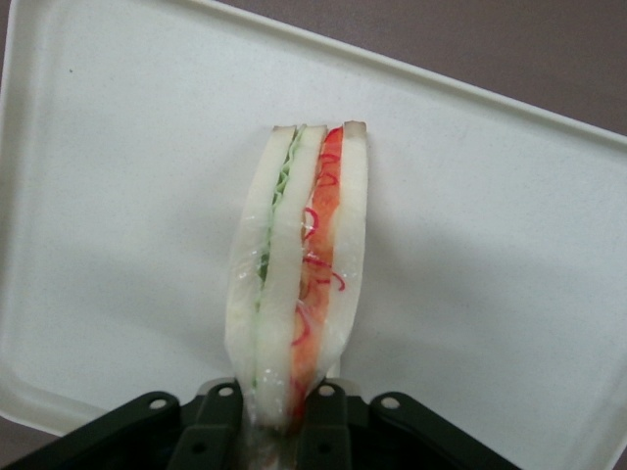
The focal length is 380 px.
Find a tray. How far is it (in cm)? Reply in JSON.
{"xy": [128, 214], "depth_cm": 21.4}
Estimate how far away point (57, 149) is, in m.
0.210
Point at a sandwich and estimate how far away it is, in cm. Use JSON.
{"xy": [294, 264], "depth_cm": 13.8}
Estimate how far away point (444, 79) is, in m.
0.187
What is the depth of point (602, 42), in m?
0.179
